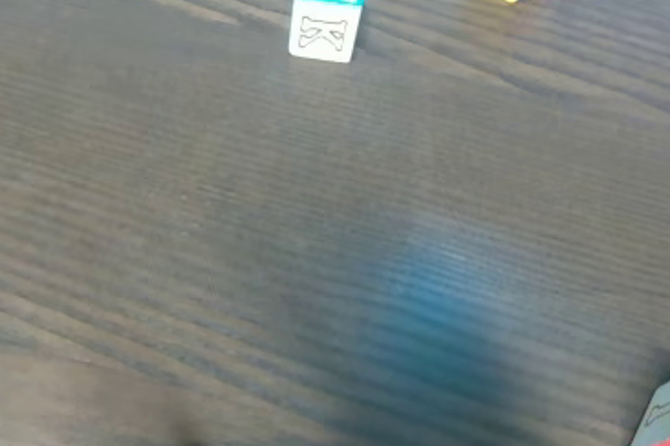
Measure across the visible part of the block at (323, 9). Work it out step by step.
Physical size ≈ 2.8 cm
Opposite edges: (294, 5), (359, 15)
Size in pixels = √((359 - 294)² + (15 - 5)²) = 66 px
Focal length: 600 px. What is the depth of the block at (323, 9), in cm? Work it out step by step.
Depth = focal length × physical size / size in pixels = 600 × 2.8 / 66 = 25.5 cm
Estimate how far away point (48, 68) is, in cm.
26.3
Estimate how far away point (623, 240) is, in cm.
23.5
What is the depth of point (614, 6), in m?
0.314
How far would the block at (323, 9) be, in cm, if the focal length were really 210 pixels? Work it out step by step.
Depth = focal length × physical size / size in pixels = 210 × 2.8 / 66 = 8.9 cm
